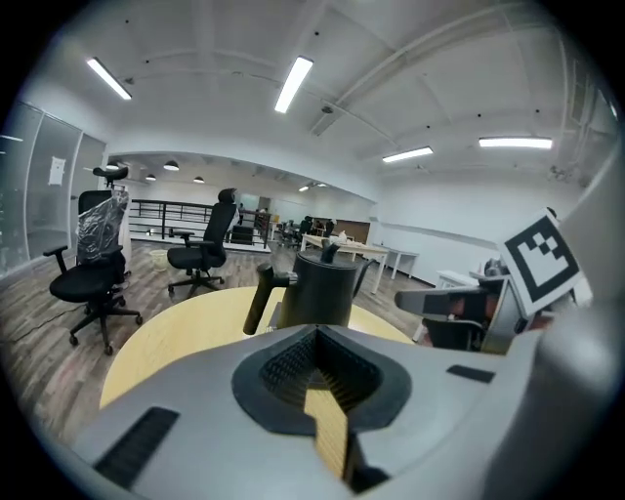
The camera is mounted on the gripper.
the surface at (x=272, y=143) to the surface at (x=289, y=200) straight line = 2.49 m.
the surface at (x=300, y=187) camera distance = 5.57 m.
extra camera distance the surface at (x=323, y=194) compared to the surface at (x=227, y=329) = 5.70 m.
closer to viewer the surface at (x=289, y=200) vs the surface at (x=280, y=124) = The surface at (x=280, y=124).
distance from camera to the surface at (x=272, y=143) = 3.19 m.
